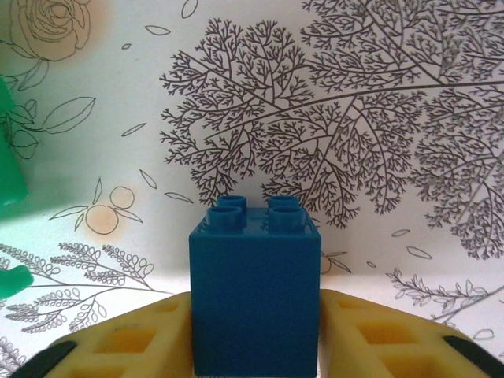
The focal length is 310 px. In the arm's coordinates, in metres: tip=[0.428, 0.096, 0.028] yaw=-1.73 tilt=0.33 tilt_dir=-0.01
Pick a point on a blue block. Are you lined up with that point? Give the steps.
Blue block: at (256, 292)
Going straight down, the gripper lands at: (258, 305)
Gap right in the image ≈ 0.000 m
Gap up in the image ≈ 0.011 m
Image right, in the arm's axes = (cos(yaw), sin(yaw)) = (cos(-1.73), sin(-1.73)) = (-0.159, -0.987)
Image up, in the arm's axes = (-sin(yaw), cos(yaw)) = (0.987, -0.159)
Move = gap right × image right + gap up × image up = 0.000 × (-0.159, -0.987) + 0.011 × (0.987, -0.159) = (0.011, -0.002) m
Goal = tip + move = (0.428, 0.096) + (0.011, -0.002) = (0.439, 0.094) m
Length of the move = √(0.011² + (-0.002)²) = 0.011 m
Lined up (within 0.02 m)? 0.011 < 0.02, so yes
